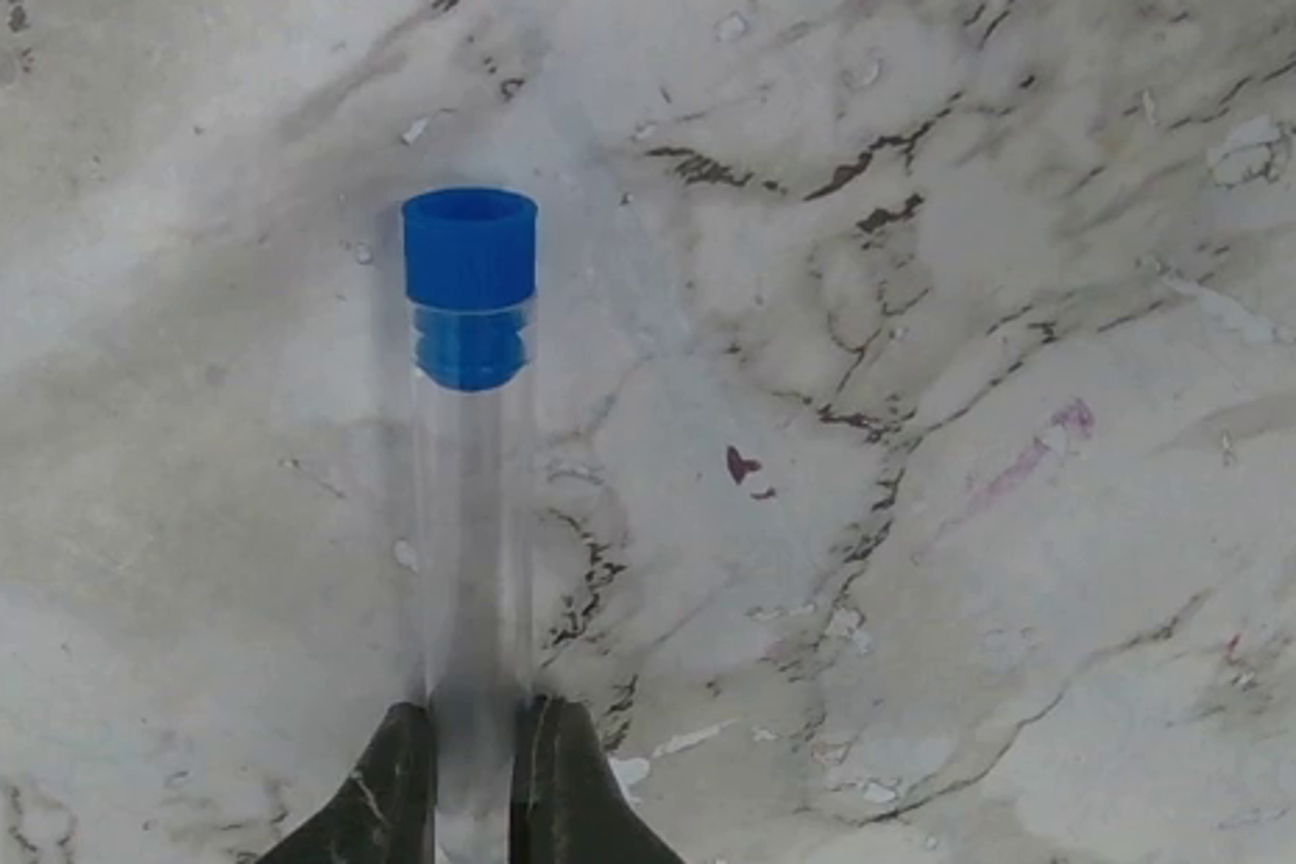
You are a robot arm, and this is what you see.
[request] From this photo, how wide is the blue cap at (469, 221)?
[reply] My estimate is 12 mm.
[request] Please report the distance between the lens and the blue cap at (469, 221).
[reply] It's 112 mm away.
